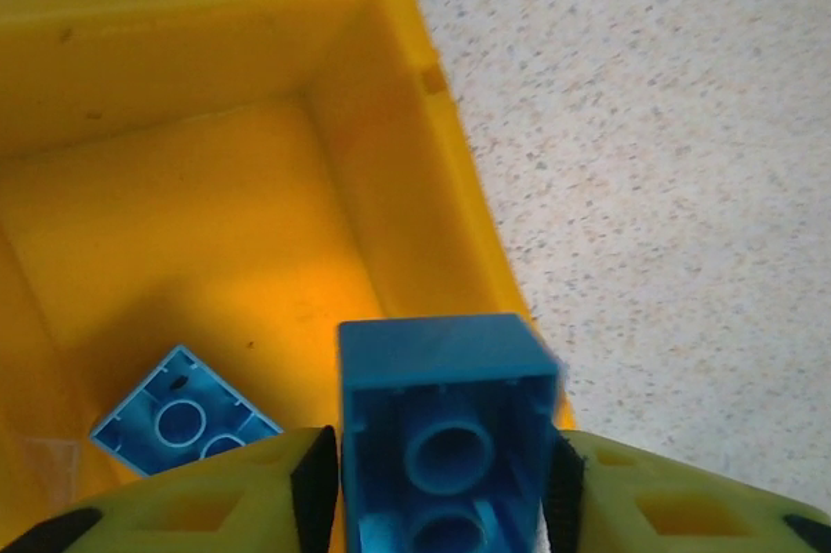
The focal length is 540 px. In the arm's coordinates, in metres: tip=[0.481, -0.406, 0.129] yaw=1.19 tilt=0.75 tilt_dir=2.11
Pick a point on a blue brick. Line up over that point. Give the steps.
Blue brick: pixel (449, 396)
Going straight down, the gripper lands at: (439, 455)
Gap right in the image: about -0.006 m
Gap up in the image: about 0.013 m
Image right, in the arm's axes = (cos(yaw), sin(yaw)) = (cos(1.19), sin(1.19)) = (0.372, 0.928)
Image up, in the arm's axes = (-sin(yaw), cos(yaw)) = (-0.928, 0.372)
Move = gap right * image right + gap up * image up = -0.006 * (0.372, 0.928) + 0.013 * (-0.928, 0.372) = (-0.014, -0.001) m
Goal = tip + move = (0.481, -0.406) + (-0.014, -0.001) = (0.467, -0.407) m
Length of the move = sqrt((-0.014)^2 + (-0.001)^2) = 0.014 m
Lined up before moving (within 0.02 m)? 0.014 < 0.02, so yes
